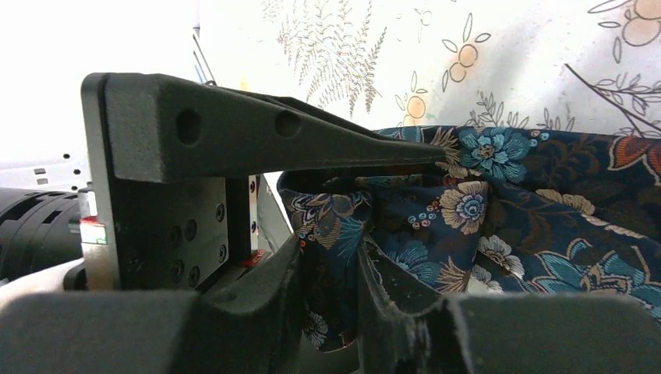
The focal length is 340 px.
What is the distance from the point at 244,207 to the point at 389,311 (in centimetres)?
10.9

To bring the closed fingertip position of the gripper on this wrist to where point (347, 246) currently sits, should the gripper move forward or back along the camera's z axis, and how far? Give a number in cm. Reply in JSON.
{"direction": "back", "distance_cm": 3.8}

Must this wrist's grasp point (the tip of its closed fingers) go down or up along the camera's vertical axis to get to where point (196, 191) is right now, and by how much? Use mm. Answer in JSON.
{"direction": "up", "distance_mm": 18}

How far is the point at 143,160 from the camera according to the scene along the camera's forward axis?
68 millimetres

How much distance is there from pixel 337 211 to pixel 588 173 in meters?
0.080

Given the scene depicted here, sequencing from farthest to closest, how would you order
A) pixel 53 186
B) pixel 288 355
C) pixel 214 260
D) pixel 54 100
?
1. pixel 54 100
2. pixel 53 186
3. pixel 214 260
4. pixel 288 355

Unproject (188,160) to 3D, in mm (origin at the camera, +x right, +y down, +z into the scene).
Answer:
(-32, -7, 74)

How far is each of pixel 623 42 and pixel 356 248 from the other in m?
0.101

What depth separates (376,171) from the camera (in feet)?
0.467

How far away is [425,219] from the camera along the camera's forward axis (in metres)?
0.129

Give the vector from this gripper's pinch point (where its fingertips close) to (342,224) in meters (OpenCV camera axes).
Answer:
(0.004, -0.007, -0.039)

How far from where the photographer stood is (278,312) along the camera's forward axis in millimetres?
72

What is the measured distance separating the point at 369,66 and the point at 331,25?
0.053 meters

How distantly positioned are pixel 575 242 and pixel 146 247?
0.131 metres

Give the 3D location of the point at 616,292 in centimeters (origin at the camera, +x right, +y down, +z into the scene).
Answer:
(8.7, 3.1, 10.3)

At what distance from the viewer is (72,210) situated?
0.125 meters

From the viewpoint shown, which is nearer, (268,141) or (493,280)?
(268,141)

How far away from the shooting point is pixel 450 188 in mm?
127

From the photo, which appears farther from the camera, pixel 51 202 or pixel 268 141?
pixel 51 202

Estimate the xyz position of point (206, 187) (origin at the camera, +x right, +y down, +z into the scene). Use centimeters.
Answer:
(-4.3, -0.1, 11.3)

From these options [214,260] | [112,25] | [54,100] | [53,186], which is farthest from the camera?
[54,100]

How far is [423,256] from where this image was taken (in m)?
0.132

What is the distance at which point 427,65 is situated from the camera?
162 millimetres

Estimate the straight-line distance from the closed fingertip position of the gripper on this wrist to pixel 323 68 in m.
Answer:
0.145

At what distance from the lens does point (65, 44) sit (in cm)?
55.5

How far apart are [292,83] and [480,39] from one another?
18.8cm

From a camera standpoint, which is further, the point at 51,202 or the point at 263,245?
the point at 263,245
